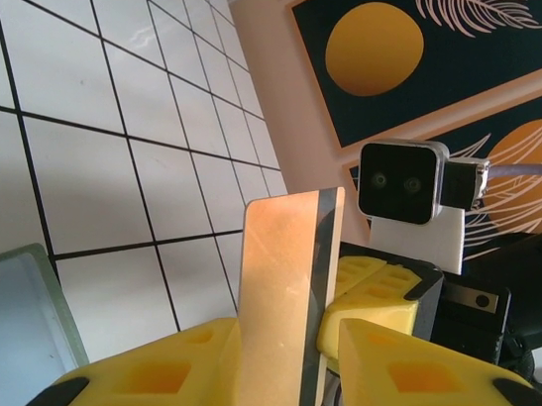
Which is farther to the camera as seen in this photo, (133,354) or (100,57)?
(100,57)

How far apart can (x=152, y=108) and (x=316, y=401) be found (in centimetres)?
34.4

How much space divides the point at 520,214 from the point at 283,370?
631 mm

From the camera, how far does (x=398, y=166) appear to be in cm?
20.6

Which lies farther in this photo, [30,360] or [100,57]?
[100,57]

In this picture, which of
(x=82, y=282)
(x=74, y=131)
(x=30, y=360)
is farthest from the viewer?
(x=74, y=131)

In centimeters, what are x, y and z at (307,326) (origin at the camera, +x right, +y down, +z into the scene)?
(1.2, 4.0, 12.8)

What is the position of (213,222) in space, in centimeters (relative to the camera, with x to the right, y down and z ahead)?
(-6.4, 2.1, 44.0)

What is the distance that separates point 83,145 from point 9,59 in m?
0.072

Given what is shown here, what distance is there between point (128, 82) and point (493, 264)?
0.350 m

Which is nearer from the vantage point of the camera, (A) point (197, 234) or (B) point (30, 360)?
(B) point (30, 360)

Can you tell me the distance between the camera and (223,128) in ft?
1.794

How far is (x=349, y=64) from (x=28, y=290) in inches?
25.95

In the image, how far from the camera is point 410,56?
0.690m

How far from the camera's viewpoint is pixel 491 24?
2.103 feet

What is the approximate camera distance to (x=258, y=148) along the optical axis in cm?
64.7

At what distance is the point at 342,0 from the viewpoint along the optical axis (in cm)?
73.8

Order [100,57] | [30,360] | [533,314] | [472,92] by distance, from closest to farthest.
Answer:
[30,360], [533,314], [100,57], [472,92]

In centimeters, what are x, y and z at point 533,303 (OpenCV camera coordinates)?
(16.0, 6.1, 23.3)

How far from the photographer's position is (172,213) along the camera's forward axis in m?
0.377

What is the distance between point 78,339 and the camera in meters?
0.244

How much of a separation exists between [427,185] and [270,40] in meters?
0.675

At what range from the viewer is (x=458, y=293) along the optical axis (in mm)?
196
